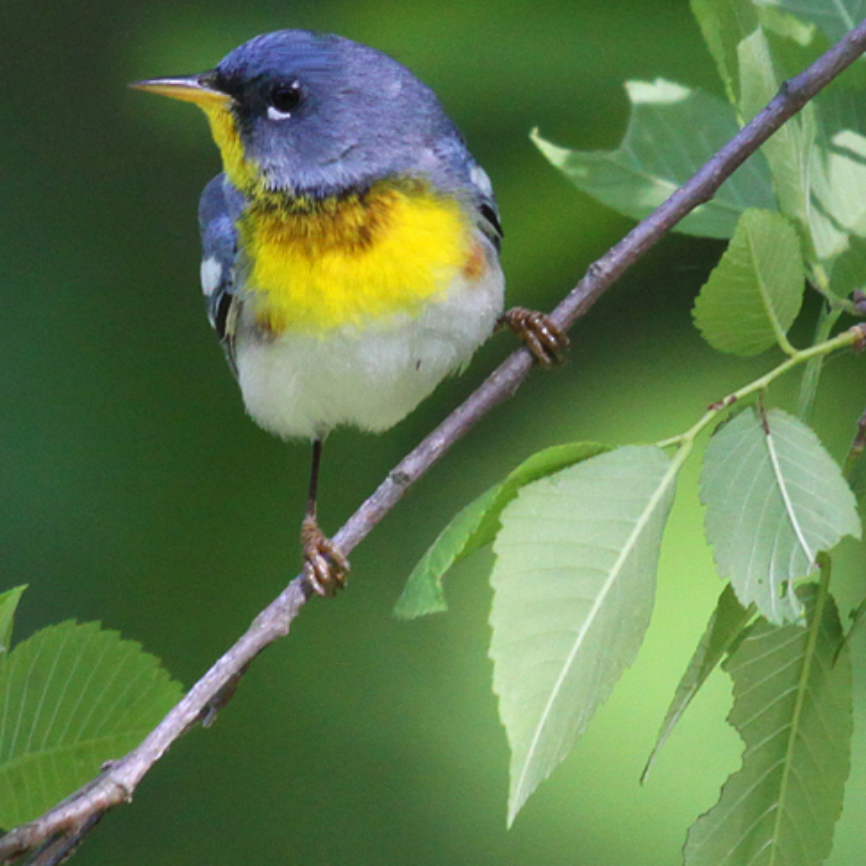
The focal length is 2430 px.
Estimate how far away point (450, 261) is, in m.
0.356
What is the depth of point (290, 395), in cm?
36.5
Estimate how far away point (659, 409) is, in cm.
46.0
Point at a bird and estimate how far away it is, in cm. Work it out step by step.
Position in the image: (343, 245)
Edges: (306, 31), (338, 590)
Apparent span = √((338 − 306)² + (590 − 31)²) = 560 px
Actual span ≈ 8.3 cm
Distance from the camera = focal length × actual span / apparent span = 2430 × 8.3 / 560 = 36.0 cm
